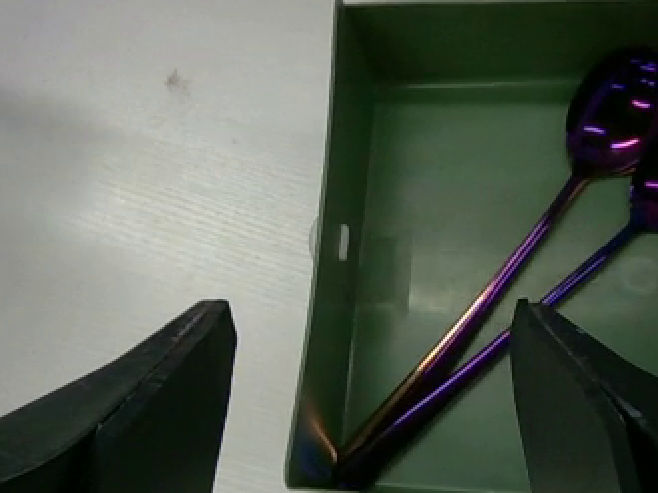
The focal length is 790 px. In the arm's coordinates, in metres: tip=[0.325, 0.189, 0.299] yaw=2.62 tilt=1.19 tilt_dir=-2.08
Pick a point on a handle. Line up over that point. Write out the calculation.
Handle: at (355, 472)
Spot straight below the gripper: (383, 402)
Gap right in the picture ≈ -0.011 m
Gap up in the picture ≈ -0.026 m
Picture right, in the arm's axes = (cos(yaw), sin(yaw)) = (cos(2.62), sin(2.62)) = (-0.867, 0.498)
Picture up, in the arm's axes = (-sin(yaw), cos(yaw)) = (-0.498, -0.867)
Move = gap right · picture right + gap up · picture up = -0.011 · (-0.867, 0.498) + (-0.026) · (-0.498, -0.867) = (0.022, 0.017) m
New position = tip + move = (0.325, 0.189) + (0.022, 0.017) = (0.347, 0.206) m
Distance to move = √(0.022² + 0.017²) = 0.028 m
Lined up to begin with (within 0.02 m)? 0.028 ≥ 0.02, so no
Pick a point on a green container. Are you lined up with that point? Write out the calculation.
Green container: at (435, 92)
Spot straight below the gripper: (383, 402)
Gap right in the picture ≈ 0.024 m
Gap up in the picture ≈ 0.138 m
Picture right, in the arm's axes = (cos(yaw), sin(yaw)) = (cos(2.62), sin(2.62)) = (-0.867, 0.498)
Picture up, in the arm's axes = (-sin(yaw), cos(yaw)) = (-0.498, -0.867)
Move = gap right · picture right + gap up · picture up = 0.024 · (-0.867, 0.498) + 0.138 · (-0.498, -0.867) = (-0.090, -0.108) m
New position = tip + move = (0.325, 0.189) + (-0.090, -0.108) = (0.235, 0.081) m
Distance to move = √((-0.090)² + (-0.108)²) = 0.141 m
Lined up (within 0.02 m)? 0.141 ≥ 0.02, so no
